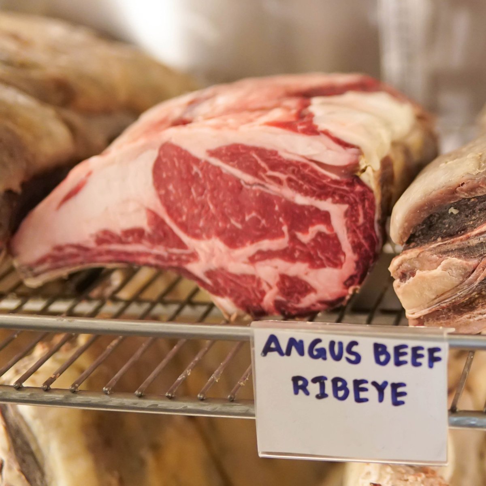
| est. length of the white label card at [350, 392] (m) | 0.083 |
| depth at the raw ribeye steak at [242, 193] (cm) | 48.5 |
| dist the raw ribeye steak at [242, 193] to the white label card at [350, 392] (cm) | 13.3 |
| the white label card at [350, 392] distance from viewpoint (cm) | 40.0 |
